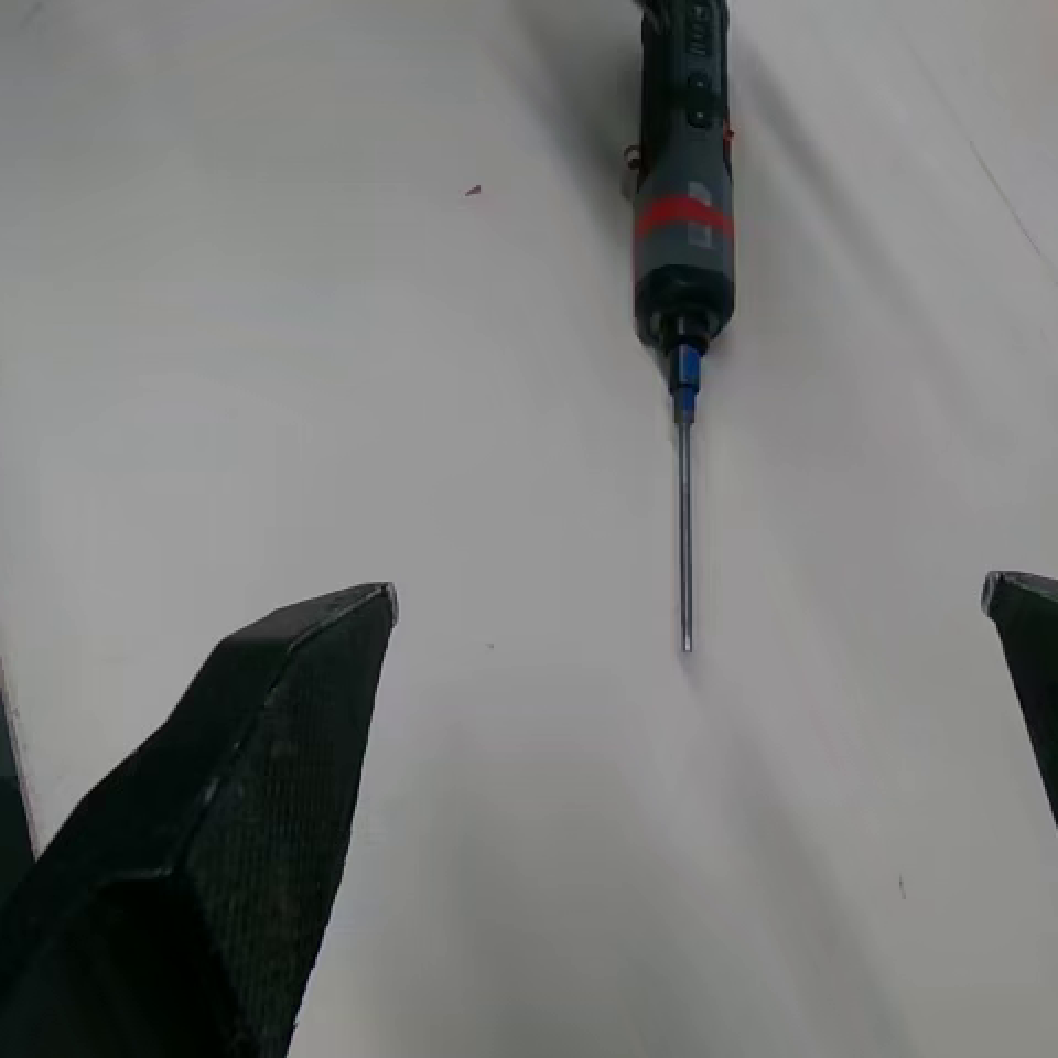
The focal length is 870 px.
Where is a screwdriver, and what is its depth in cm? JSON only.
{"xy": [684, 241], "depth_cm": 27.8}
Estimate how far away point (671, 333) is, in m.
0.28
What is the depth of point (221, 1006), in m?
0.06
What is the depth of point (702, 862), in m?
0.23
